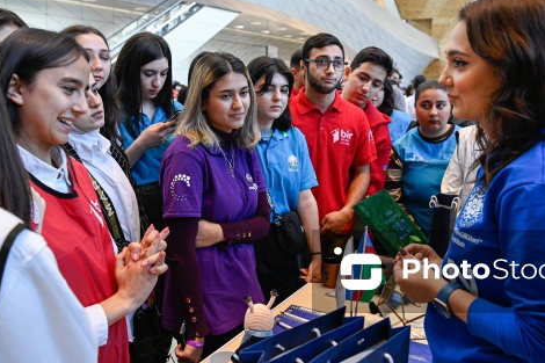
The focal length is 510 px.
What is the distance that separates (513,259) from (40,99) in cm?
110

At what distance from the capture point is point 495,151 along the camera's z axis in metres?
0.99

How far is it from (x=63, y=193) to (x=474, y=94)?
97 centimetres

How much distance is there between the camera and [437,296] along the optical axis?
105 centimetres

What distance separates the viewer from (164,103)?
2737 millimetres

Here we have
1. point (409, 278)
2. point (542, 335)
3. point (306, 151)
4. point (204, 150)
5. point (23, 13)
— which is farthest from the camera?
point (23, 13)

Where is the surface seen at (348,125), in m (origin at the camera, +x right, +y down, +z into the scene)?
(0.43, -0.31, 2.87)

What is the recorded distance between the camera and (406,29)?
22.4 metres

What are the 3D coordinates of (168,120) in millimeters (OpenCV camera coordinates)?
(-548, -325, 2708)

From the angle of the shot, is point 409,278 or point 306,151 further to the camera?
point 306,151

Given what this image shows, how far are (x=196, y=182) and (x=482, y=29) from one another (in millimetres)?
1158

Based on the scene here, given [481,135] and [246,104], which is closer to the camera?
[481,135]

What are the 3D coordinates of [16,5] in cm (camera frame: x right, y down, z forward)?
(-578, -399, 1169)

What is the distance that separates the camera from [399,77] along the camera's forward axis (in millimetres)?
8059

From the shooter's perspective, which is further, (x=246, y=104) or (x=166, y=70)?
(x=166, y=70)

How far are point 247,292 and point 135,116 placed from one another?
117 centimetres

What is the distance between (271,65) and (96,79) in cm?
87

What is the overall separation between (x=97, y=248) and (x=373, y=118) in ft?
7.54

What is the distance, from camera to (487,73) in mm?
974

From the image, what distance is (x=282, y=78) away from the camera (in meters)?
2.56

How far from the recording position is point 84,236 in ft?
4.09

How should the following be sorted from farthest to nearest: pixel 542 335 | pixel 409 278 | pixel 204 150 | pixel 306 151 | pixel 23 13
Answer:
pixel 23 13 > pixel 306 151 > pixel 204 150 > pixel 409 278 > pixel 542 335

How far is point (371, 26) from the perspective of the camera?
60.6 feet
